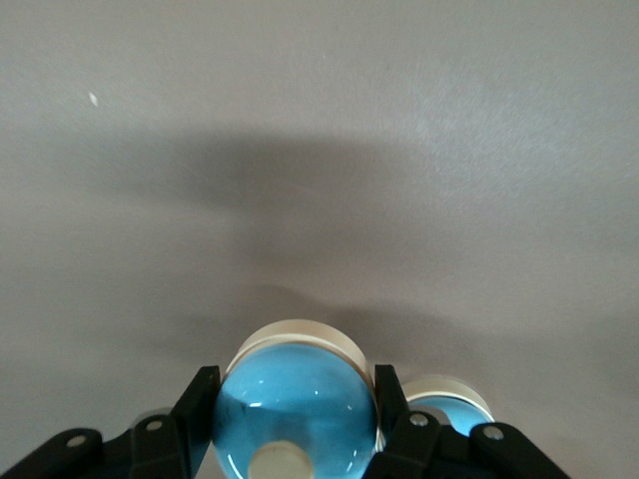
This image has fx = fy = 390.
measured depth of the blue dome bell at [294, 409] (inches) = 4.7
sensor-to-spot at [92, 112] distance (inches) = 7.3
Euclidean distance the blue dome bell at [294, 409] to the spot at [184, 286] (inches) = 4.2
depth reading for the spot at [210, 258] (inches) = 7.7
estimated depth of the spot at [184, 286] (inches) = 7.9
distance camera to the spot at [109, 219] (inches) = 7.7
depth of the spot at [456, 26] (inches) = 6.4
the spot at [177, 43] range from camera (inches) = 6.9
